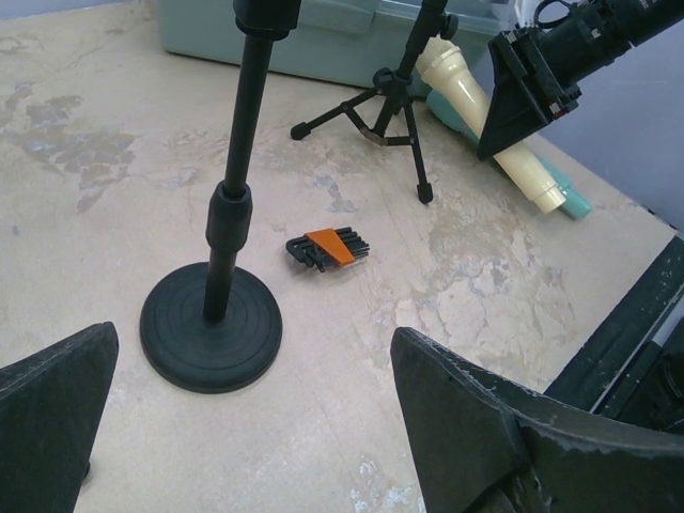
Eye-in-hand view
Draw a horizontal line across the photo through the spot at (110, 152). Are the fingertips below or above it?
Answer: below
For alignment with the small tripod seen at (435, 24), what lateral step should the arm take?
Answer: 0.154 m right
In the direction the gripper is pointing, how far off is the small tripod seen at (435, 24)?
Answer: 0.363 m
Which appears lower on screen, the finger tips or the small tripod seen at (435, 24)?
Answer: the finger tips
